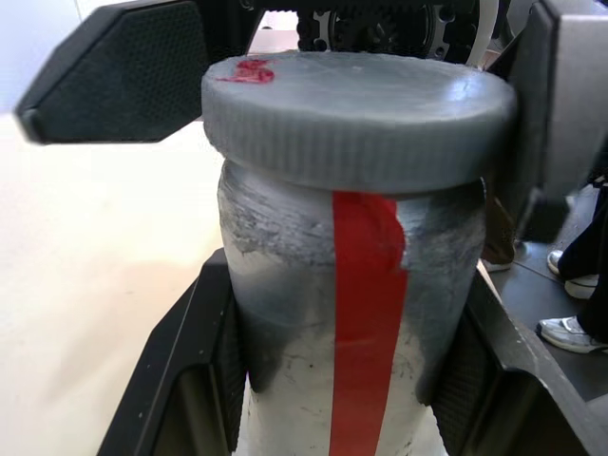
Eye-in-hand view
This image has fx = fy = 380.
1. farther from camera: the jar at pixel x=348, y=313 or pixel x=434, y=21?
Pixel x=434, y=21 lies farther out.
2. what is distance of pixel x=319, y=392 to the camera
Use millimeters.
Close to 66 mm.
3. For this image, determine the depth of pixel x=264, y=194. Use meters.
Pixel x=264, y=194 sits about 0.055 m away.
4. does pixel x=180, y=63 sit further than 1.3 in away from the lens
Yes
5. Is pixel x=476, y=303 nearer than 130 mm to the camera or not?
Yes
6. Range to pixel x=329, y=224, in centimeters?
Around 5.3 cm.
